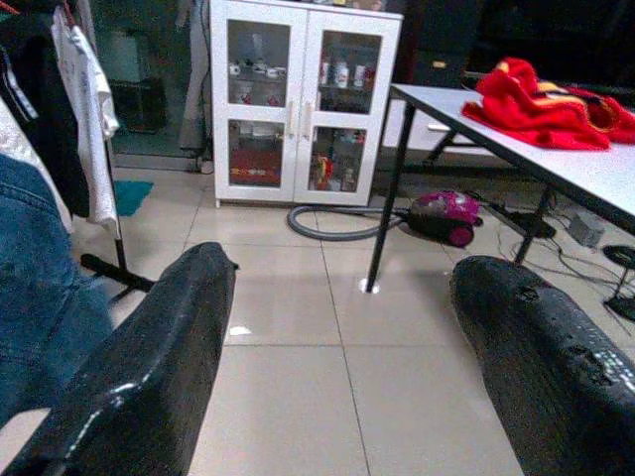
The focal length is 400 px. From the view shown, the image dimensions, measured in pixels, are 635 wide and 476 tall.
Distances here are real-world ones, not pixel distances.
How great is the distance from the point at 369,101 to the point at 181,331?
1.596 m

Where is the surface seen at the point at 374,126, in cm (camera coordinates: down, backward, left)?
(-42.3, -159.9, -23.1)

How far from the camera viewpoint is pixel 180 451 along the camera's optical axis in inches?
2.54

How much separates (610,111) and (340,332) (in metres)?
0.829

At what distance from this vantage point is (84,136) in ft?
2.731

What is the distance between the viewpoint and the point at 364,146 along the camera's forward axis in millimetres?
1636

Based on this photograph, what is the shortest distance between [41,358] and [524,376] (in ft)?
1.306

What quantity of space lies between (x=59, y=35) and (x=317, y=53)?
34.45 inches

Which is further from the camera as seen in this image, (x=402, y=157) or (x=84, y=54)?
(x=402, y=157)

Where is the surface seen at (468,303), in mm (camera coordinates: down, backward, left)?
(16, -93, -35)

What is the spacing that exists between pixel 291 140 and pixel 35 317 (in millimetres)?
1347

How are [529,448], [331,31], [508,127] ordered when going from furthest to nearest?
1. [331,31]
2. [508,127]
3. [529,448]

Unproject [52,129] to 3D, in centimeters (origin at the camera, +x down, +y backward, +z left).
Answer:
(-19.9, -77.5, 50.7)

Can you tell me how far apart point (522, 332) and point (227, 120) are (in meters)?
1.594

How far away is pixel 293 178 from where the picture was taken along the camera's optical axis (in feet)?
5.529

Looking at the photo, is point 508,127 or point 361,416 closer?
point 508,127

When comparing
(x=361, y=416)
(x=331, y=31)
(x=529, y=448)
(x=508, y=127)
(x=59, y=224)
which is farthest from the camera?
(x=331, y=31)

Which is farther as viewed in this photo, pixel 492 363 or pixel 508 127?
pixel 508 127

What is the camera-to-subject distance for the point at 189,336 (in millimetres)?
68

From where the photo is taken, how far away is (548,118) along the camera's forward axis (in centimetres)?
73.2

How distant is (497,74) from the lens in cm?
77.2

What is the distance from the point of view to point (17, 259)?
31.9 centimetres

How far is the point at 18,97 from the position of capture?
753 millimetres
